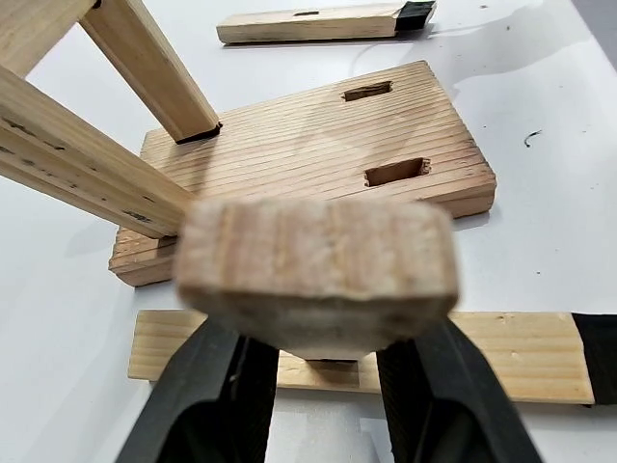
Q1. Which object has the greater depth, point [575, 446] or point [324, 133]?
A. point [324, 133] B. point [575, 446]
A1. A

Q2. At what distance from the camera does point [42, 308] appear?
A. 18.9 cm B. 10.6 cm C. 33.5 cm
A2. A

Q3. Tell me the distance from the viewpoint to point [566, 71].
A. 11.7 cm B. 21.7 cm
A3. B

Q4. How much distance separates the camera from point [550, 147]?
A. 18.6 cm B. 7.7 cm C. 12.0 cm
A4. A

